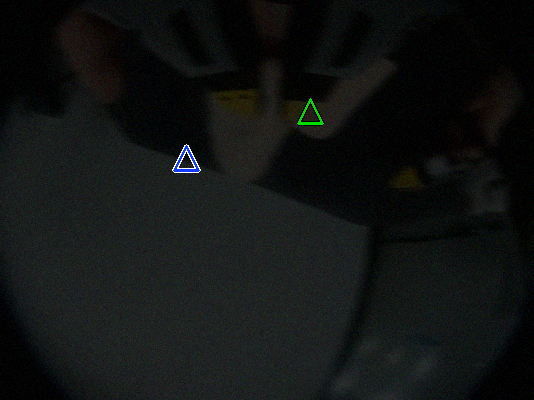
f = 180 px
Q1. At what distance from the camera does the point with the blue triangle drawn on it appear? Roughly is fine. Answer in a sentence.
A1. The camera sees the point with the blue triangle drawn on it at a depth of 57 centimetres.

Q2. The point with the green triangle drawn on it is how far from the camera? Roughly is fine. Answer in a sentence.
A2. The range from the camera to the point with the green triangle drawn on it is 9 centimetres.

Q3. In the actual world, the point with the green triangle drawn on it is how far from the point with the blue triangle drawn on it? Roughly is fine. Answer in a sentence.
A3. As the crow flies, the point with the green triangle drawn on it to the point with the blue triangle drawn on it is 58 centimetres.

